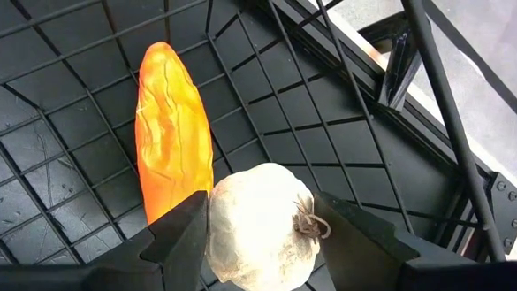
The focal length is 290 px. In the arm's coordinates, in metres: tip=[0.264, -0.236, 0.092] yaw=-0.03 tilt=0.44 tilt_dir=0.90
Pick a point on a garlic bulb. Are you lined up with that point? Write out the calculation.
Garlic bulb: at (262, 227)
Where the gripper would land: (268, 207)
Gap right in the image: about -0.006 m
Gap up in the image: about -0.004 m
Image right, in the arm's axes = (cos(yaw), sin(yaw)) = (cos(-0.03), sin(-0.03)) = (1.000, -0.030)
Image up, in the arm's axes = (-sin(yaw), cos(yaw)) = (0.030, 1.000)
Move = gap right * image right + gap up * image up = -0.006 * (1.000, -0.030) + (-0.004) * (0.030, 1.000) = (-0.006, -0.004) m
Target = tip + move = (0.264, -0.236) + (-0.006, -0.004) = (0.258, -0.240) m
Distance to move = sqrt((-0.006)^2 + (-0.004)^2) = 0.007 m
Lined up (within 0.02 m)? 0.007 < 0.02, so yes
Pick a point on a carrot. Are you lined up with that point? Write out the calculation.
Carrot: at (170, 126)
Where the gripper would land: (268, 207)
Gap right in the image: about -0.034 m
Gap up in the image: about 0.036 m
Image right, in the arm's axes = (cos(yaw), sin(yaw)) = (cos(-0.03), sin(-0.03)) = (1.000, -0.030)
Image up, in the arm's axes = (-sin(yaw), cos(yaw)) = (0.030, 1.000)
Move = gap right * image right + gap up * image up = -0.034 * (1.000, -0.030) + 0.036 * (0.030, 1.000) = (-0.033, 0.037) m
Target = tip + move = (0.264, -0.236) + (-0.033, 0.037) = (0.231, -0.199) m
Distance to move = sqrt((-0.033)^2 + 0.037^2) = 0.050 m
Lined up (within 0.02 m)? 0.050 >= 0.02, so no
